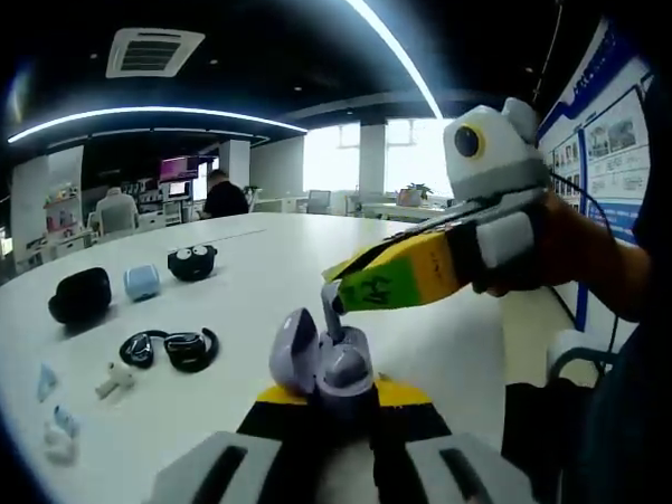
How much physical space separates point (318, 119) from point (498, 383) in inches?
232.14

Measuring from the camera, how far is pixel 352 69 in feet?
9.378

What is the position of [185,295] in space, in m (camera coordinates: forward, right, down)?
(0.226, -0.173, 0.047)

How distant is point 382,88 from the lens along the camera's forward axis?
3.473 m

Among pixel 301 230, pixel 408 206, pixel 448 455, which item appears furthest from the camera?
pixel 408 206

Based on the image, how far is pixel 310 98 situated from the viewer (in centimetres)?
393.0

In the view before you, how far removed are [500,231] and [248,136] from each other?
704.8 cm

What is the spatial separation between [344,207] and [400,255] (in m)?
4.766

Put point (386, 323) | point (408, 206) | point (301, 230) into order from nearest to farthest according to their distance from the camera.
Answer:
point (386, 323)
point (301, 230)
point (408, 206)

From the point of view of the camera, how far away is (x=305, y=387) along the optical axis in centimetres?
7.8

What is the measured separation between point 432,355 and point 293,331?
107mm

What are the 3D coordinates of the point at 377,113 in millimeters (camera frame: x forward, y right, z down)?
(4468, 873, -3041)

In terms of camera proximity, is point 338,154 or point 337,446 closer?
point 337,446

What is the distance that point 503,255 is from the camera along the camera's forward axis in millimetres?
87

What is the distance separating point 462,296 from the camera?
9.17 inches

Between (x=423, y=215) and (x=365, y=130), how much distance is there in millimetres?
3548

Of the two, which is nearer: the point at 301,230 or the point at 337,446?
the point at 337,446

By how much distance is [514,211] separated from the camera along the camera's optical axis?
0.089m

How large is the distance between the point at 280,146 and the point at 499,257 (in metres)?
6.810

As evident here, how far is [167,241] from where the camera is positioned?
0.527 m

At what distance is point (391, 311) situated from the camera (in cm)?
20.8

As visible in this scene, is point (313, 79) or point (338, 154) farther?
point (338, 154)

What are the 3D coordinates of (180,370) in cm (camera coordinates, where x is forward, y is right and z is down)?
(11.6, -10.3, 7.6)
